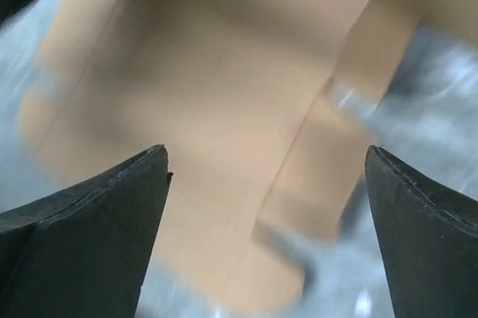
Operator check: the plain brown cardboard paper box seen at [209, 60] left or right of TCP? Left for the plain brown cardboard paper box seen at [209, 60].
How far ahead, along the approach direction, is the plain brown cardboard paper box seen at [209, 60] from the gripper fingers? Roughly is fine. I'd say 10cm.
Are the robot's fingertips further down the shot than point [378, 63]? Yes.
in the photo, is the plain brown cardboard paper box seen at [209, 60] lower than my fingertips No.
